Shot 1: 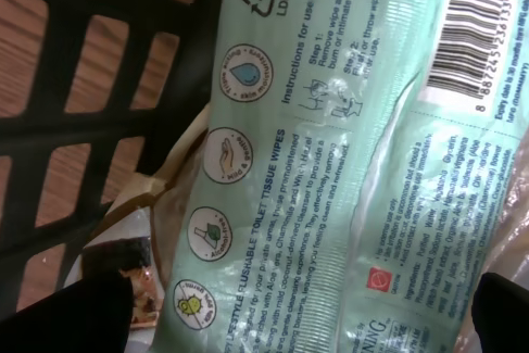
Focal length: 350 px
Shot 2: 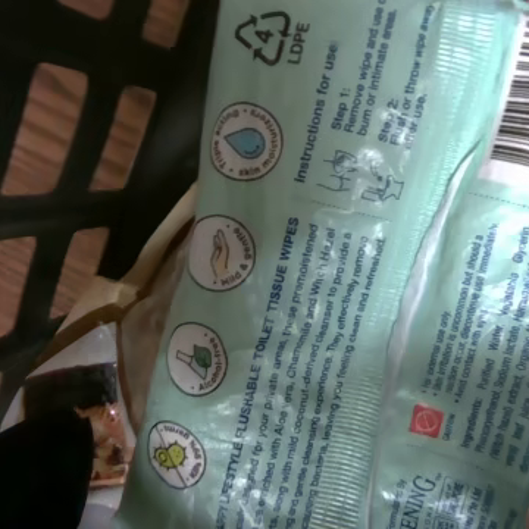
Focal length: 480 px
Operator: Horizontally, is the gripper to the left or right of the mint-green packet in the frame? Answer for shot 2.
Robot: left
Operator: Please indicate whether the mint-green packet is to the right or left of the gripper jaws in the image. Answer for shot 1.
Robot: right
